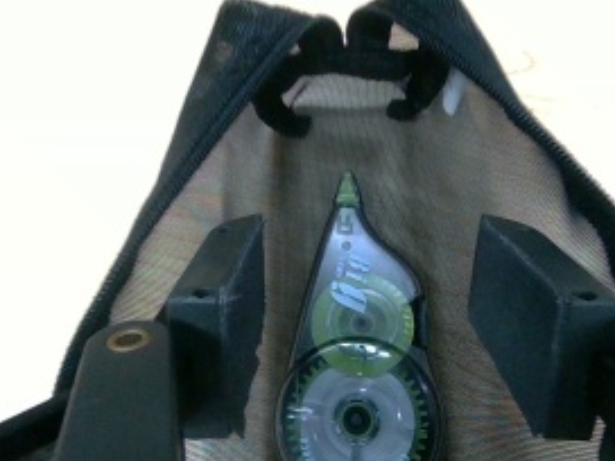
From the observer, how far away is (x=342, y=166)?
0.179m

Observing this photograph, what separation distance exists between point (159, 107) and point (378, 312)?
4.78 inches

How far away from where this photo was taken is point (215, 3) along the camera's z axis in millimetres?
211

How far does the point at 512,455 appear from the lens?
0.145m

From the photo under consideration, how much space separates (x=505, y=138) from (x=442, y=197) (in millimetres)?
31

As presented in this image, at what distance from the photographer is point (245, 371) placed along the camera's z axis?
8.4cm

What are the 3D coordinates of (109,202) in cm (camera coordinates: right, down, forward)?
(-7.4, -1.1, 18.5)

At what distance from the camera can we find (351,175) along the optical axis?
0.547 ft

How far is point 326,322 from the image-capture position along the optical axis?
140 millimetres

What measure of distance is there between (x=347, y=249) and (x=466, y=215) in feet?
0.157

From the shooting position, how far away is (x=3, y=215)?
18.8cm

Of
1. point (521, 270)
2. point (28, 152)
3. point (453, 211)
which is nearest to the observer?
point (521, 270)

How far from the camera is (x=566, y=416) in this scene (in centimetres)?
7.3

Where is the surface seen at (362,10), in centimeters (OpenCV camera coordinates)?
(1.5, -5.9, 13.1)

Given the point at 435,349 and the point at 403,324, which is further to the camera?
the point at 435,349

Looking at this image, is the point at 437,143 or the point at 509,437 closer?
the point at 509,437

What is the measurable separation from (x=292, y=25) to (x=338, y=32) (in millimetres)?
24

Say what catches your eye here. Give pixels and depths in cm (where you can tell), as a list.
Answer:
- open black zip pouch (215, 87): 11.7 cm
- clear correction tape dispenser (356, 373)
